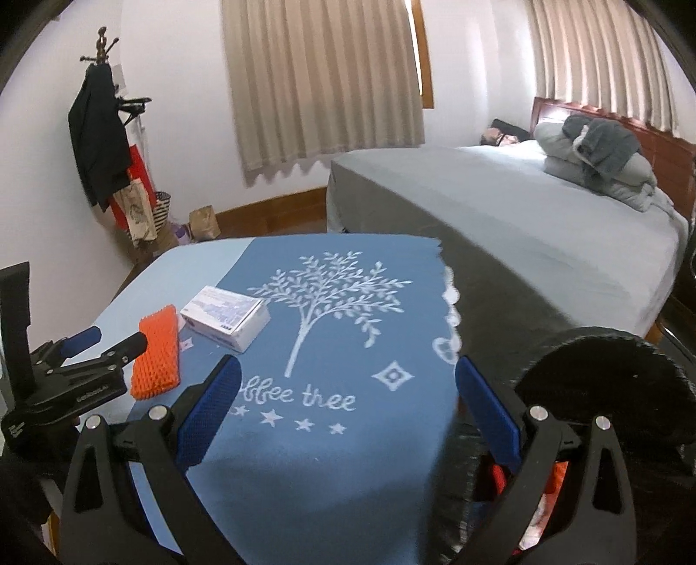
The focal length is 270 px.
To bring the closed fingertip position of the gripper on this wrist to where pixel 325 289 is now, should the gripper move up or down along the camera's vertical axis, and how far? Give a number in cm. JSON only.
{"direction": "up", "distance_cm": 3.1}

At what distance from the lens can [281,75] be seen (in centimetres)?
146.5

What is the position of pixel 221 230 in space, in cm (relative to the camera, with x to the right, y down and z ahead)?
(-107.4, -45.2, 201.7)

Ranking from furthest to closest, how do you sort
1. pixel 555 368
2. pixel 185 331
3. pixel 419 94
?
pixel 419 94 > pixel 185 331 > pixel 555 368

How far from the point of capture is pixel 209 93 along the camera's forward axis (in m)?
1.406

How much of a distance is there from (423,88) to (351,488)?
2.645m

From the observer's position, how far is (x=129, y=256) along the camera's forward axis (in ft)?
4.303

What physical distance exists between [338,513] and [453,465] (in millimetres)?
82

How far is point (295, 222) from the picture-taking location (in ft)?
7.075

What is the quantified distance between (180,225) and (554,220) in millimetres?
2293

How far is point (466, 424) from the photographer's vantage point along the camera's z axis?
6.06 inches

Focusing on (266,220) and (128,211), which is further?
(266,220)

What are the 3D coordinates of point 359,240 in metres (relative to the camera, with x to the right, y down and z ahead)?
(0.016, -0.072, 0.428)

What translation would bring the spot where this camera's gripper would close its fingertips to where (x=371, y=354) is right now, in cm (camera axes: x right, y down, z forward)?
(1.9, 2.8, 11.2)

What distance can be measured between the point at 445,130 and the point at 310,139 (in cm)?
131.4

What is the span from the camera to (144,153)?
1434mm

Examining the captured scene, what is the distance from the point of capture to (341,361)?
9.38 inches

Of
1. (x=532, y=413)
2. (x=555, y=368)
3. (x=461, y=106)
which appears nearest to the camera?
(x=532, y=413)

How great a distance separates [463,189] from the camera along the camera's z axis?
77.1 cm

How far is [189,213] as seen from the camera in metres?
1.866

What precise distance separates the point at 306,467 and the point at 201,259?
426mm

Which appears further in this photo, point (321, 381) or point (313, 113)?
point (313, 113)

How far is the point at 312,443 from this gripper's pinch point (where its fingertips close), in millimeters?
99

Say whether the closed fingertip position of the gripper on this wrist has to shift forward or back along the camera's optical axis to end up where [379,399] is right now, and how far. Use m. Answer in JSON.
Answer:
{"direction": "forward", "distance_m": 0.072}

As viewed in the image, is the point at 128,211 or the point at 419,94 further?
the point at 419,94

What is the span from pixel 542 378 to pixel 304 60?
2.224m

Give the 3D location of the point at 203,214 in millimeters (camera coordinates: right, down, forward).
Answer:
(-1154, -557, 1827)
